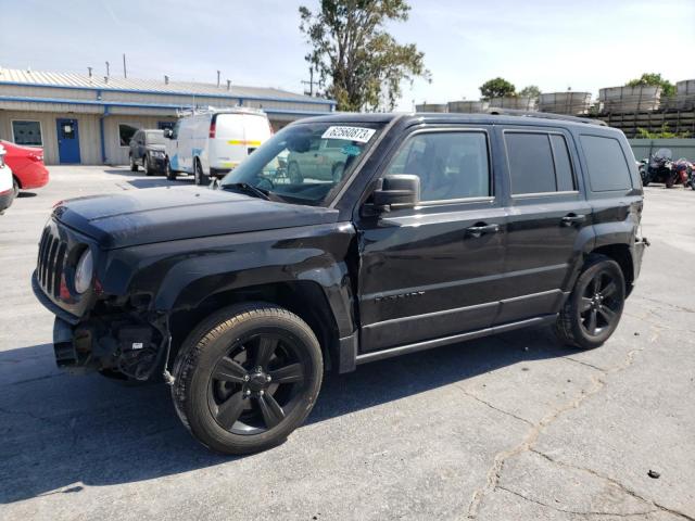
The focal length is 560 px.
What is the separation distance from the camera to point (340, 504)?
2711 mm

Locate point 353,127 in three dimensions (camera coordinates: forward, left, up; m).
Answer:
(3.80, -0.04, 0.90)

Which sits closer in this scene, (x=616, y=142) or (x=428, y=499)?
(x=428, y=499)

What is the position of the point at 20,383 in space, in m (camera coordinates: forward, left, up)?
(3.85, 2.24, -0.84)

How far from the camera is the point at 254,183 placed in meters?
3.97

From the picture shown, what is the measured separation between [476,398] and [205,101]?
107 feet

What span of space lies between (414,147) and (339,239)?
91cm

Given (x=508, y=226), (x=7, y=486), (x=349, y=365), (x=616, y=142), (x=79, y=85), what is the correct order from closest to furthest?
(x=7, y=486) → (x=349, y=365) → (x=508, y=226) → (x=616, y=142) → (x=79, y=85)

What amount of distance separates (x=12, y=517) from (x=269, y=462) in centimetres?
121

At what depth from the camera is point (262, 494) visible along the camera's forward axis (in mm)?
2768

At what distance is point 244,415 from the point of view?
3.20 metres

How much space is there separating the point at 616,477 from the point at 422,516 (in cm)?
115

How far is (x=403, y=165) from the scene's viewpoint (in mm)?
3691

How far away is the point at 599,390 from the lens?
4.12 meters

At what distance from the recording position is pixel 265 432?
3.14 metres

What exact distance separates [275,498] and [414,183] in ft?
6.10

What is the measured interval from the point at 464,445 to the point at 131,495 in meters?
1.81

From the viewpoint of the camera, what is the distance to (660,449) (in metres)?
3.30

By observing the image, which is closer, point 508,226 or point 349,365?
point 349,365

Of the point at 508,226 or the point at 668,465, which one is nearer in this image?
the point at 668,465

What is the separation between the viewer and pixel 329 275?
3.24 metres

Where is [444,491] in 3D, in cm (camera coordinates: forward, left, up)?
(285, -49, -117)

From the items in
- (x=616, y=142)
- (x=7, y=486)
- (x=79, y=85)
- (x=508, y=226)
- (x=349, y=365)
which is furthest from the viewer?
(x=79, y=85)
